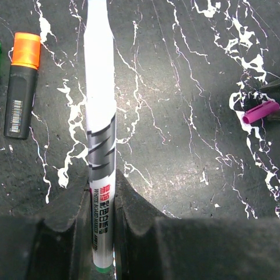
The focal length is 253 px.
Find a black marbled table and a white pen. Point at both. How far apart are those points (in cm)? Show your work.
Black marbled table: pixel (190, 163), depth: about 28.7 cm
White pen: pixel (100, 111), depth: about 8.1 cm
Gap in the image plane: about 10.4 cm
Depth gap = 28.7 - 8.1 = 20.6 cm
Straight-line distance = sqrt(gap in the image plane^2 + depth gap^2) = sqrt(10.4^2 + 20.6^2) = 23.1 cm
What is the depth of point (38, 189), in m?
0.270
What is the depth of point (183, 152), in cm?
28.6
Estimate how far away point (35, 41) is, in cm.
25.7
